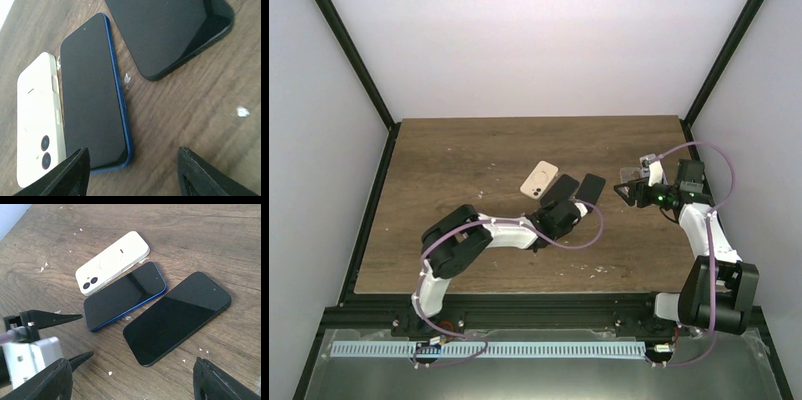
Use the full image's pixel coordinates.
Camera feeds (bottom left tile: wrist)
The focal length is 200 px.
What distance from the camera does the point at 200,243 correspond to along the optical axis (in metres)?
0.322

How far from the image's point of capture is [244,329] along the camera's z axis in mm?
235

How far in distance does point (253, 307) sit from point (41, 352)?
24.3 cm

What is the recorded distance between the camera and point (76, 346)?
332mm

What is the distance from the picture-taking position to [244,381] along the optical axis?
0.694 ft

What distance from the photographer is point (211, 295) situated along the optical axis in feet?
0.864

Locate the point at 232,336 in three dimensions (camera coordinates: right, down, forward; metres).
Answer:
(0.123, 0.041, 0.237)

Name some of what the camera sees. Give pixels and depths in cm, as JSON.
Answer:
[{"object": "blue-edged phone", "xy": [124, 295], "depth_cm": 32.8}, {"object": "black phone", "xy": [176, 317], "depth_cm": 27.1}, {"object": "cream phone case", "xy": [113, 263], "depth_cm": 37.3}]

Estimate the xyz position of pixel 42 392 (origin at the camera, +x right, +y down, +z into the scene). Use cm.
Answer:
(-2.9, 3.0, 6.6)

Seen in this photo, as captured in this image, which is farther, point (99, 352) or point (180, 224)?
point (180, 224)

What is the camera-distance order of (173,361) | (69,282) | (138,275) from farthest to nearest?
(69,282) → (138,275) → (173,361)

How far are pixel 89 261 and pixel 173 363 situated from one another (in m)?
0.262

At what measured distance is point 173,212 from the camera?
385mm

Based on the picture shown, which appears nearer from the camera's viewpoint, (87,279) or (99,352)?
(99,352)

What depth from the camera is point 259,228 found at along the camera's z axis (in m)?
0.289

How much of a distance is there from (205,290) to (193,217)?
0.163 meters

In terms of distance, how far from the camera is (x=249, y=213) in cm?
30.9

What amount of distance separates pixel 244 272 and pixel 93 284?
0.246m
